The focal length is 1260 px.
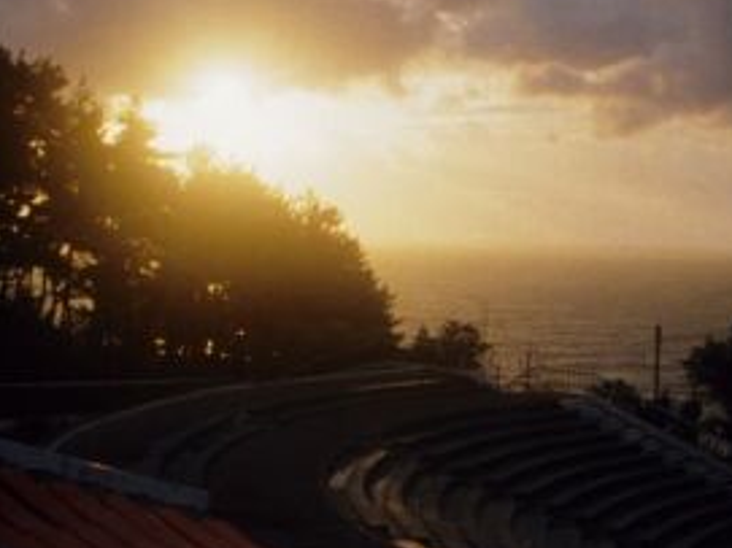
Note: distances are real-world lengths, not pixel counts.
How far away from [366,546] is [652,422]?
48.0 feet

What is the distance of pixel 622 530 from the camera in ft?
62.3

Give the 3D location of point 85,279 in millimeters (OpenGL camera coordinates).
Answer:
(-7428, -218, -34807)

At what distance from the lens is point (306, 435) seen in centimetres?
1991

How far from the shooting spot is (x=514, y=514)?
17761 mm

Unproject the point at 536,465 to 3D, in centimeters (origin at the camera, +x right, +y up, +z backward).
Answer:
(281, -317, -2046)

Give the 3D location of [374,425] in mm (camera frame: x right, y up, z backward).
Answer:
(142, -2532, -20965)

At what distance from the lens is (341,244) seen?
46137 millimetres

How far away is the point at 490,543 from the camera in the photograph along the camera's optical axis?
15784 mm

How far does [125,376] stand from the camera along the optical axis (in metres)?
26.5

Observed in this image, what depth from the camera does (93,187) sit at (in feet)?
114

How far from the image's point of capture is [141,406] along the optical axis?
867 inches

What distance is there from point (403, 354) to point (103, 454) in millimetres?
22627

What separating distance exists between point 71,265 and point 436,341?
15.0 meters

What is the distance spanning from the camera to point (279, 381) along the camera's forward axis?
26.1m

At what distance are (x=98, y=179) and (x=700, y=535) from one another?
67.9 feet
